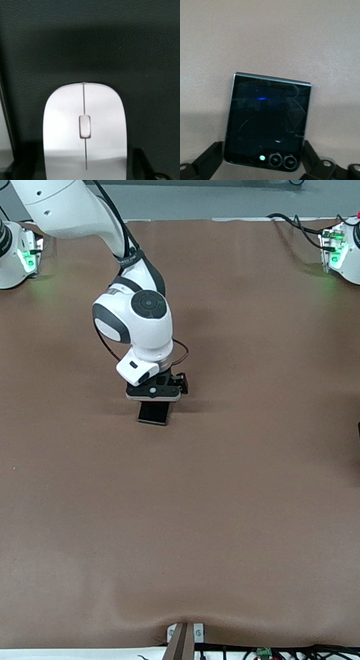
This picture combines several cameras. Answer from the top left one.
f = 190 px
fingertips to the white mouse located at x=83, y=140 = 45 mm
